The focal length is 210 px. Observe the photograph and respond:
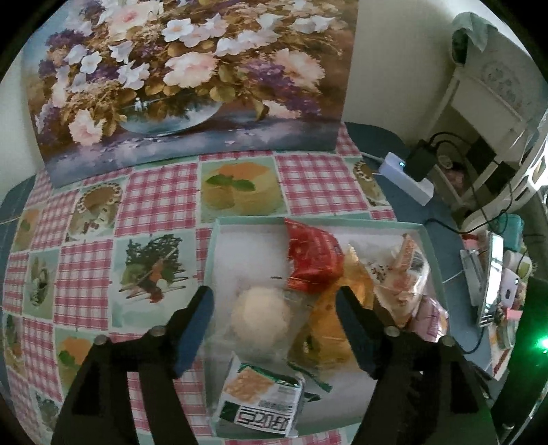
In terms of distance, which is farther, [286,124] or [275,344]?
[286,124]

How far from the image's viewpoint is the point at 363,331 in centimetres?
7.8

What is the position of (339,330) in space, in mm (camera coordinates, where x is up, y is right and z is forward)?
(-71, 49, 139)

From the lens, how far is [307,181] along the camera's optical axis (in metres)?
0.305

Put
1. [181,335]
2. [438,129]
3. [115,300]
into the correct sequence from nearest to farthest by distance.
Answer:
[181,335] → [115,300] → [438,129]

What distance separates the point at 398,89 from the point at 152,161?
0.550 metres

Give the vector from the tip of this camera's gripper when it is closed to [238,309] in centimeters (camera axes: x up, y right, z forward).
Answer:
(-2.9, -3.0, 3.8)

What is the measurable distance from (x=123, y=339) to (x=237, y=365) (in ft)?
0.484

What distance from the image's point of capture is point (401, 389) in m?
0.044

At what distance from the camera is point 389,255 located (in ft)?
0.809

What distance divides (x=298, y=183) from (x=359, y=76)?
0.303m

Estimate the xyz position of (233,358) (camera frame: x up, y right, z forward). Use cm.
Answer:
(-9.5, -3.0, 13.9)

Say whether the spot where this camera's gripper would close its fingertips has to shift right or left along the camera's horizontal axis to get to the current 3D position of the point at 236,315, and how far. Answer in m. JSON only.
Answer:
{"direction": "left", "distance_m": 0.030}

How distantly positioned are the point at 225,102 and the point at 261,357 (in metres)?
0.319

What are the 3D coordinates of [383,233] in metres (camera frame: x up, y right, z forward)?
(0.001, 0.154, 0.265)

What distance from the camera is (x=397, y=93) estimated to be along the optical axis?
35.2 cm

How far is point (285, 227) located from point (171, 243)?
0.140 m

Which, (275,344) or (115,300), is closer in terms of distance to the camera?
(275,344)

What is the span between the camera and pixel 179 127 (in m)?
0.269

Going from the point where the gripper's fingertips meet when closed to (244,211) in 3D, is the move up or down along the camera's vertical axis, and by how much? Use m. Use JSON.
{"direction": "up", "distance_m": 0.064}

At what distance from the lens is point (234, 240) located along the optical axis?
0.788 feet

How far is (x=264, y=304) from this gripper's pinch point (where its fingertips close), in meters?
0.049

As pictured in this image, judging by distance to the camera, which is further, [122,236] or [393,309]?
[122,236]

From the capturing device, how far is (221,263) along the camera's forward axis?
0.225 meters

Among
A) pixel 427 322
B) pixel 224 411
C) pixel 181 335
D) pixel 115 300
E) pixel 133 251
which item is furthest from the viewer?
pixel 133 251

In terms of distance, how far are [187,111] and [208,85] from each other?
5.0cm

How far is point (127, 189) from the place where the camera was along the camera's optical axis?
266 mm
